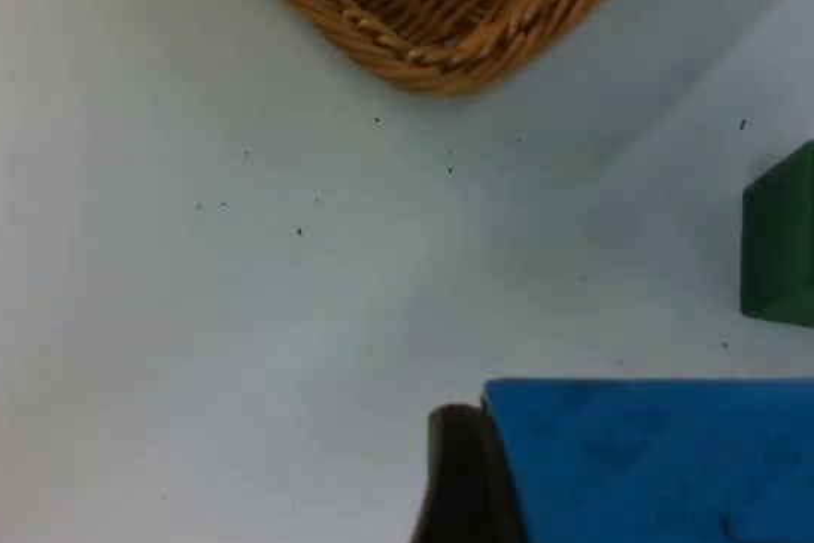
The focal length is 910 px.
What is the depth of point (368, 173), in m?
0.34
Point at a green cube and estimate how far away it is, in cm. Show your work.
Position in the image: (778, 200)
Edge pixels: (777, 164), (777, 321)
Span in pixels = 321 - 164 = 157 px
True span ≈ 5.4 cm
Distance = focal length · true span / span in pixels = 910 · 5.4 / 157 = 31.3 cm
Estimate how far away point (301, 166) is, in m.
0.34
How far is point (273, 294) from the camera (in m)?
0.33
